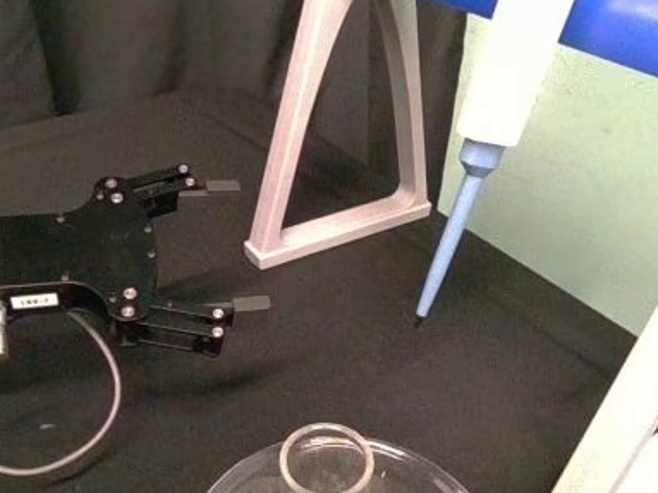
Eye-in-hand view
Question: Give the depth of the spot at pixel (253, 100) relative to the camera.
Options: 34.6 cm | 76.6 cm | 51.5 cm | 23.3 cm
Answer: 76.6 cm

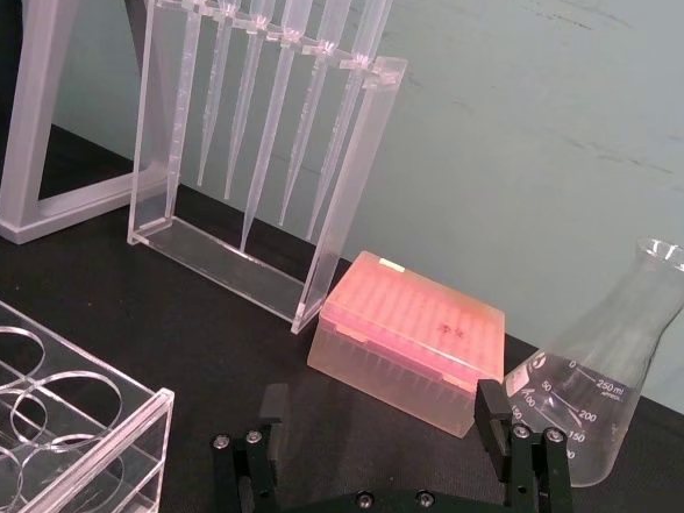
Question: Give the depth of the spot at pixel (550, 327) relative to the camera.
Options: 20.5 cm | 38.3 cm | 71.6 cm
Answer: 71.6 cm

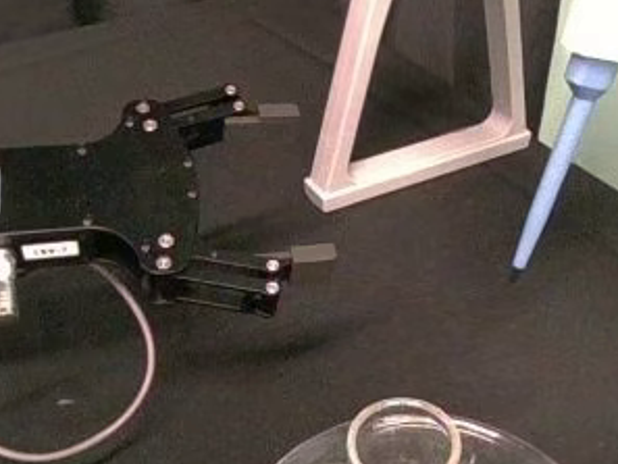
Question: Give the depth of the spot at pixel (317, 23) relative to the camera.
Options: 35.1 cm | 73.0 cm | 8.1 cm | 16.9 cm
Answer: 73.0 cm

